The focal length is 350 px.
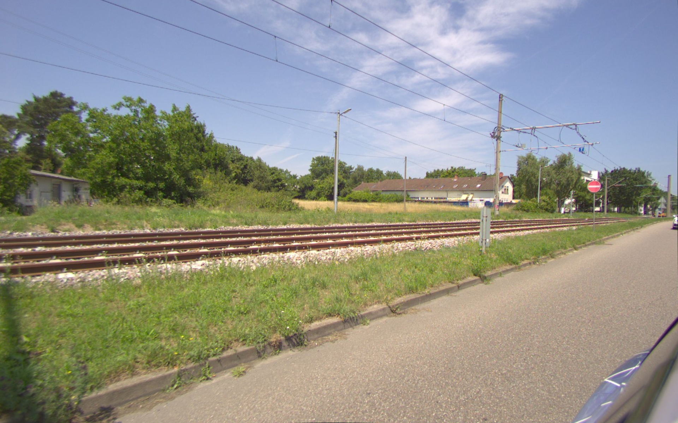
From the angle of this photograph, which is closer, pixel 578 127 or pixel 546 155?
pixel 578 127

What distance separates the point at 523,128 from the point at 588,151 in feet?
18.3

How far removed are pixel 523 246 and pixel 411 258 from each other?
212 inches

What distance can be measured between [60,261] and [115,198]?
72.3 ft

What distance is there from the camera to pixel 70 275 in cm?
486

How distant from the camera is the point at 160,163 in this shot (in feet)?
89.2

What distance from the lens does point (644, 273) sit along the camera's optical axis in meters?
8.19

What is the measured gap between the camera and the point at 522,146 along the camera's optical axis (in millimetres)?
27343

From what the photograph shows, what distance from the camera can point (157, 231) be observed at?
35.2 ft

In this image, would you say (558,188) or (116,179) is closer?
(116,179)

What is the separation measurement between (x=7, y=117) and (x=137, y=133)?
209ft

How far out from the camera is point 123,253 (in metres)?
6.84

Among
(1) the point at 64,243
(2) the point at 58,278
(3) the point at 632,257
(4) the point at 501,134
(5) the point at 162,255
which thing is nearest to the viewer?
(2) the point at 58,278

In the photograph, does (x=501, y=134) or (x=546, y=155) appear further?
(x=546, y=155)

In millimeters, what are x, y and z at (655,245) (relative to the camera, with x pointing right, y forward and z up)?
(13435, 14679, -1534)

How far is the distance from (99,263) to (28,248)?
3.21 metres

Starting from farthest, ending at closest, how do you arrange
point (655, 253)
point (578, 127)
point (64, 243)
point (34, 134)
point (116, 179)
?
point (34, 134) → point (578, 127) → point (116, 179) → point (655, 253) → point (64, 243)

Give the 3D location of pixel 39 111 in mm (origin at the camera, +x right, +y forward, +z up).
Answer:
(-54186, 64303, 16990)

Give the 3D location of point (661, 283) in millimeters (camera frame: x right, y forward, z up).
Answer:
(6631, 7115, -1487)

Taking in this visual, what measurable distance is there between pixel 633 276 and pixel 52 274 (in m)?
11.1

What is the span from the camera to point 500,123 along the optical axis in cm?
3062

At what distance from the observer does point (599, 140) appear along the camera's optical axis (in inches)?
1011

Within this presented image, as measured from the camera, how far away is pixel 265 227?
13.4 metres
